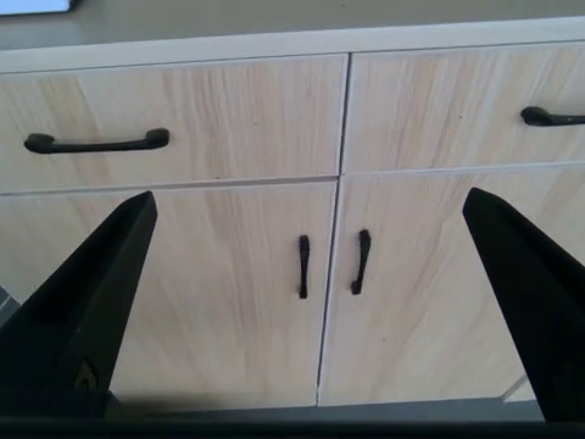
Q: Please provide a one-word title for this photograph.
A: Cabinetry
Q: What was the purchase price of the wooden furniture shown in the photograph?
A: The purchase price cannot be determined from the photograph.
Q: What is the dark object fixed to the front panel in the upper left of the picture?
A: A black drawer handle
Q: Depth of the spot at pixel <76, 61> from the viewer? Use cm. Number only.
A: 30.8
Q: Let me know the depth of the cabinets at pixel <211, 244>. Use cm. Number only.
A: 51.2
